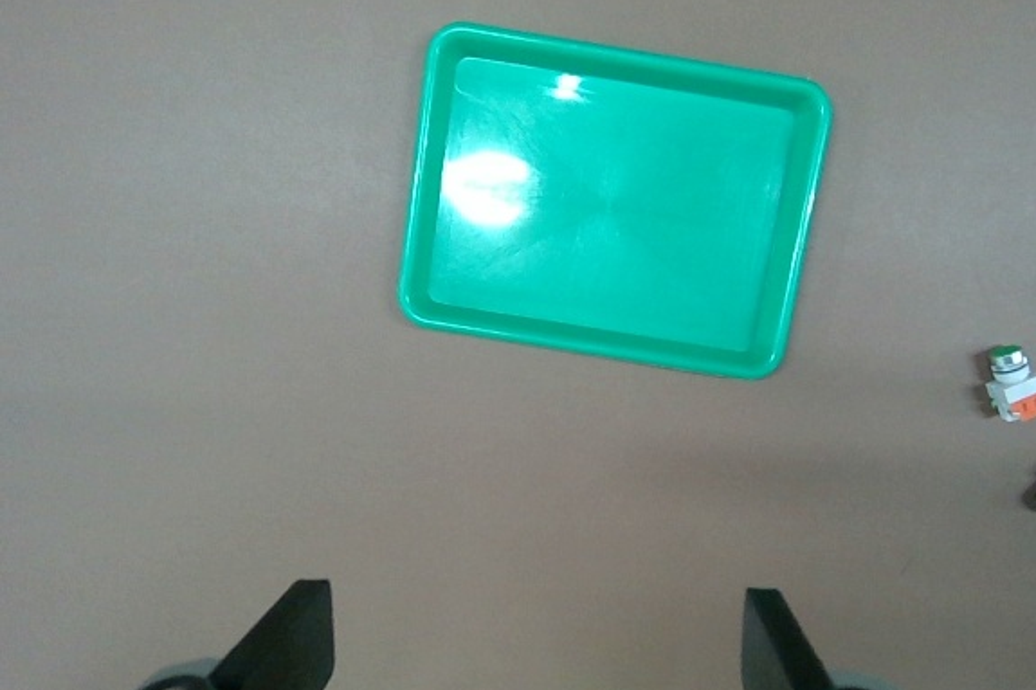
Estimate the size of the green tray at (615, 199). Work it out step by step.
Actual size ≈ 33.5 cm
Edge pixels: (414, 170), (806, 234)
Size in the image = √((806 − 414)² + (234 − 170)²) = 397 px
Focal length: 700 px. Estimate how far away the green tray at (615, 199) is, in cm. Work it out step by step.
Distance = focal length × actual size / size in the image = 700 × 33.5 / 397 = 59.1 cm
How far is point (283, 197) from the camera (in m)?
0.610
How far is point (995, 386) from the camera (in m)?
0.615
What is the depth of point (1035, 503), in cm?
65.1
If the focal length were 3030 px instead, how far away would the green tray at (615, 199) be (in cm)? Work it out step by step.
Distance = focal length × actual size / size in the image = 3030 × 33.5 / 397 = 255.7 cm
